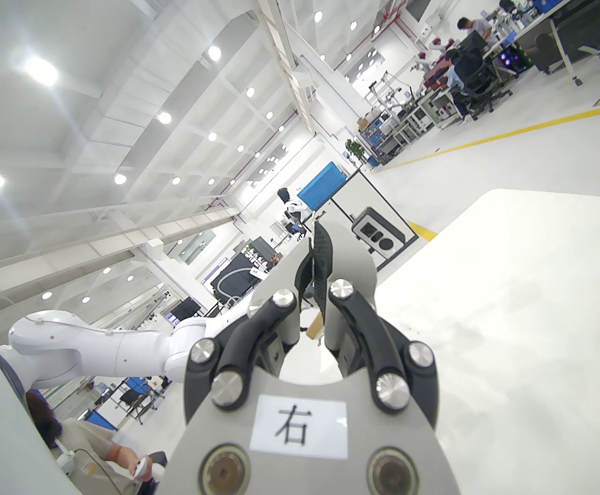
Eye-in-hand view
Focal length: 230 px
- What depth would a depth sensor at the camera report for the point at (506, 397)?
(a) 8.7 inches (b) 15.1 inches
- a
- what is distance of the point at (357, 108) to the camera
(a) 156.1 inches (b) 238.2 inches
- b
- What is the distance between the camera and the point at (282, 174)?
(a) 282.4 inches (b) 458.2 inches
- a
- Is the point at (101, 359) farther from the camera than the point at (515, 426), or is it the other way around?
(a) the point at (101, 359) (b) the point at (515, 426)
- a
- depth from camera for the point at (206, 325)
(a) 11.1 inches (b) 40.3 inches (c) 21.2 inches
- c
